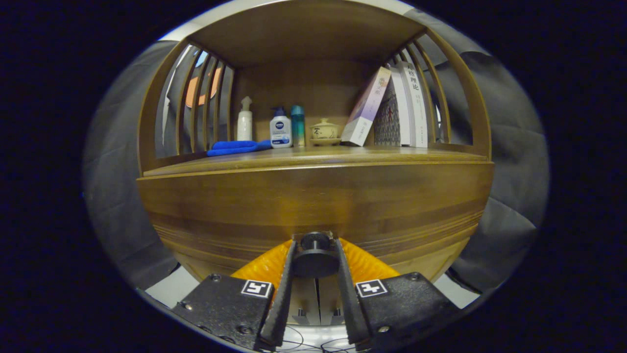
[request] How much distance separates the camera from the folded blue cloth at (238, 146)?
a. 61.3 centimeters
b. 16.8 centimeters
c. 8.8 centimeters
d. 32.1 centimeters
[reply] d
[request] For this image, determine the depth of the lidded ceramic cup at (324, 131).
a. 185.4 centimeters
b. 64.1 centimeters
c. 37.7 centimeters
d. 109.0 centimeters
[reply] c
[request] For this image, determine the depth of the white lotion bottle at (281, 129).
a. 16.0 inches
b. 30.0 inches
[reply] a
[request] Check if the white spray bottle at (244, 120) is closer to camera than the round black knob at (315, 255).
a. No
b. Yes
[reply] a
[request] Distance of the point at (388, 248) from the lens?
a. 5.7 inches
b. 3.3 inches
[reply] a
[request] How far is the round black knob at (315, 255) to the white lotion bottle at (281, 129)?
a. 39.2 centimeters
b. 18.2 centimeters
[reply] a
